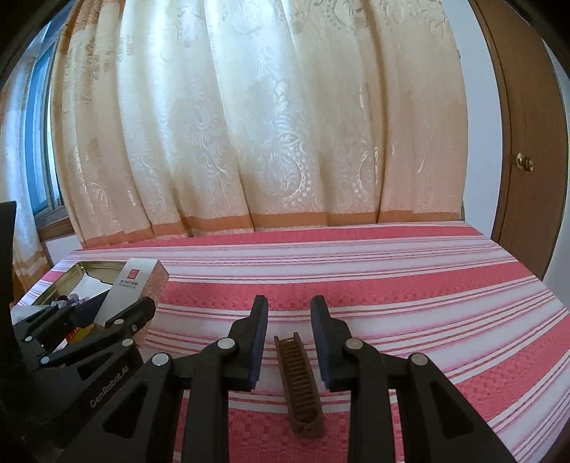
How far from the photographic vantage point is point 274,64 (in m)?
0.28

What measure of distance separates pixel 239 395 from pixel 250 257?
0.23m

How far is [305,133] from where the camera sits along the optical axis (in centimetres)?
35.2

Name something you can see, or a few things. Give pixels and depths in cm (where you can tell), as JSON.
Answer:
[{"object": "brown comb", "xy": [301, 384], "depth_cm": 13.2}, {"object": "wooden door", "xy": [524, 160]}, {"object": "box", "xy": [137, 285], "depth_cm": 14.8}]

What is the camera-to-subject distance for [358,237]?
391 mm

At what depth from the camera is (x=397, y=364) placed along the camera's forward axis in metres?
0.07

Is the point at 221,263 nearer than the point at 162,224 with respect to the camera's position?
Yes

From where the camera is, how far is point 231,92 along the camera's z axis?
323mm

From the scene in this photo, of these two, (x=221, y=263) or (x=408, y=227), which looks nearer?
(x=221, y=263)

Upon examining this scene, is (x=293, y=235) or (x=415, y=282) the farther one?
(x=293, y=235)

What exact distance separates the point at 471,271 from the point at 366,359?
32.0 cm

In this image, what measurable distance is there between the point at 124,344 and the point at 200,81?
0.41 meters

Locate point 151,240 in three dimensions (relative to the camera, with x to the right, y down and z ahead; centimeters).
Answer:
(-32.9, -1.1, 45.5)

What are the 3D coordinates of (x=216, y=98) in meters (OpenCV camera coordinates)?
(-0.129, -0.266, 0.316)

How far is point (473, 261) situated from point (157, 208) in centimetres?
63.3

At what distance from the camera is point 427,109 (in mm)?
302

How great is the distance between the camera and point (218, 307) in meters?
0.25

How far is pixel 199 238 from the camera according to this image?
44.7 cm
